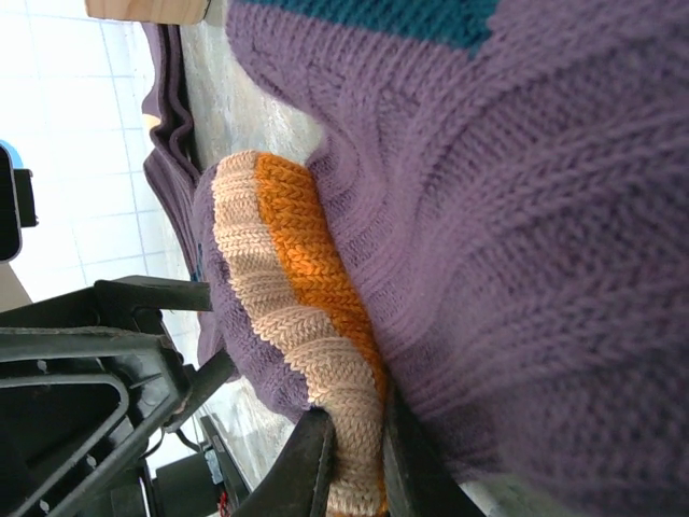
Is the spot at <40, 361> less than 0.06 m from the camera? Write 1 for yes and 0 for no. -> 0
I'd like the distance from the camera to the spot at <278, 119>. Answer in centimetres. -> Maybe 14.3 cm.
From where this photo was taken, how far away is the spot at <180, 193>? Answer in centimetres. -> The depth is 29.3 cm.
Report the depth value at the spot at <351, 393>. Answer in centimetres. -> That's 7.7 cm.
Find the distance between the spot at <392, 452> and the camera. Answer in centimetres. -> Looks like 6.8 cm.
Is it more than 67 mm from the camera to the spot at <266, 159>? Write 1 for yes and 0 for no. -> 1
